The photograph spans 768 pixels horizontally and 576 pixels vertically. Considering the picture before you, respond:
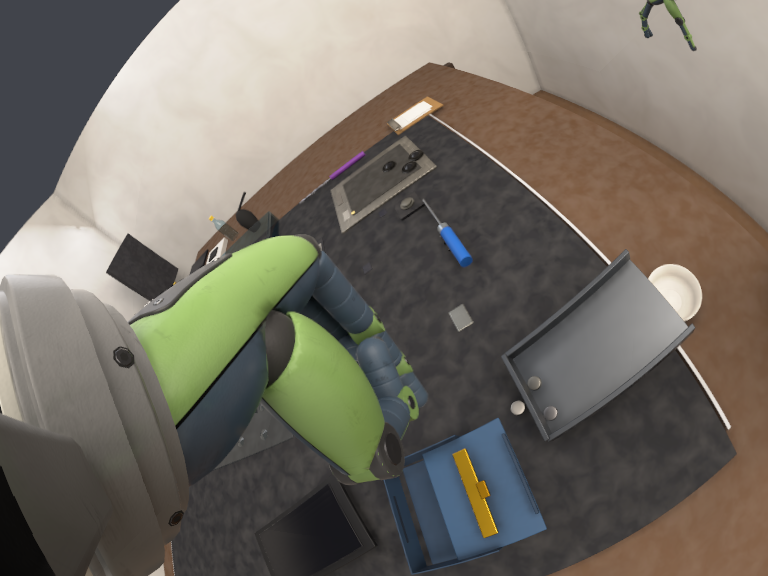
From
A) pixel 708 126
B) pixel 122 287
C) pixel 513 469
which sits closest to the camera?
pixel 513 469

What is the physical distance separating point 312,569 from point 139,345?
790mm

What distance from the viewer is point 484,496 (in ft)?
1.35

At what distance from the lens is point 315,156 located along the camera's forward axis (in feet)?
6.03

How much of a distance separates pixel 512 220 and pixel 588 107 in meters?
1.93

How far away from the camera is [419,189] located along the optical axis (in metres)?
1.05

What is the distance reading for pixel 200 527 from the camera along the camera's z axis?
2.614 feet

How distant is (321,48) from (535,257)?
198.0cm

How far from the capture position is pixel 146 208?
2069 millimetres

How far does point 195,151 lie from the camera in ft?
6.31

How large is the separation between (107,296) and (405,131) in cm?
245.3

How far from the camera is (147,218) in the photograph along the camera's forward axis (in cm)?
212.9

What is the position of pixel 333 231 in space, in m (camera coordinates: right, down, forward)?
(-0.195, -0.219, 1.215)

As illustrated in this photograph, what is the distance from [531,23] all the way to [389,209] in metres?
2.02

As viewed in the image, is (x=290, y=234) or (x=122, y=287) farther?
(x=122, y=287)

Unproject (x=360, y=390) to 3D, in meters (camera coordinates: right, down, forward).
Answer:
(-0.007, 0.030, 0.089)

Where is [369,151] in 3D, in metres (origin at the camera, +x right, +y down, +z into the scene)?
(-0.069, -0.649, 1.427)

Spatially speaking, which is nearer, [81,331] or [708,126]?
[81,331]

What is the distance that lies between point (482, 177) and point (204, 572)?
1.65m

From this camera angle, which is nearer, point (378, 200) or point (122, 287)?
point (378, 200)

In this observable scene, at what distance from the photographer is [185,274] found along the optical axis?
262.1cm

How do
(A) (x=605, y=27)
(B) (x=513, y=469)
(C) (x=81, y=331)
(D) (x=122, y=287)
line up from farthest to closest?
(D) (x=122, y=287)
(A) (x=605, y=27)
(B) (x=513, y=469)
(C) (x=81, y=331)

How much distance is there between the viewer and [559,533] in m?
0.37
